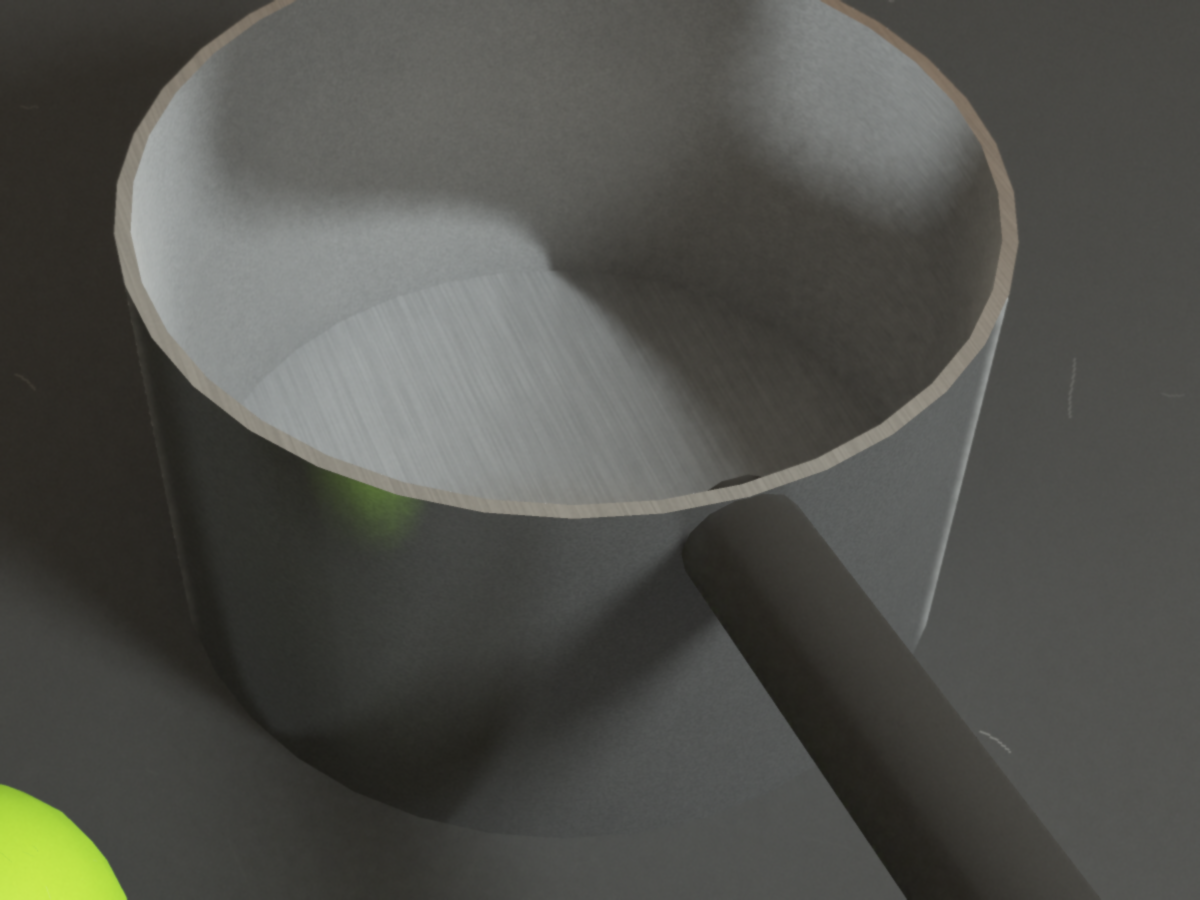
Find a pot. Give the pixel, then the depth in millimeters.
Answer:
[582, 352], 531 millimeters

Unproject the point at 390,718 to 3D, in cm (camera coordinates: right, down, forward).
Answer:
(-3.9, 5.0, 42.3)

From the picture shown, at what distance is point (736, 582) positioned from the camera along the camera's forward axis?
1.199ft

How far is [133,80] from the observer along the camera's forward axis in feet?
1.986

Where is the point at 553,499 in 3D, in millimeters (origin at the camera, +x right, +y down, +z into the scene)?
(-10, 11, 498)

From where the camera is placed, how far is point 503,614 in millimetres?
391

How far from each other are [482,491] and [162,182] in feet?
0.330

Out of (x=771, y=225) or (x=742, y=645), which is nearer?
(x=742, y=645)

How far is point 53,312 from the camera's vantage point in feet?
1.776

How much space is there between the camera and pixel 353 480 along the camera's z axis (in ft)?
1.235

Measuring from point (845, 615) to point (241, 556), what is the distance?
0.403 feet

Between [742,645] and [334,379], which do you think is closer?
[742,645]

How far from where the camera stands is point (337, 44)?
1.591ft

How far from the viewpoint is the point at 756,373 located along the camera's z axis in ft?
1.733

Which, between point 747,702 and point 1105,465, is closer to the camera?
point 747,702

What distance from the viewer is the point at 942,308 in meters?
0.475

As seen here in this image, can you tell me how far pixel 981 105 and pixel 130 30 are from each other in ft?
0.761

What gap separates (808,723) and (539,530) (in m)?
0.059
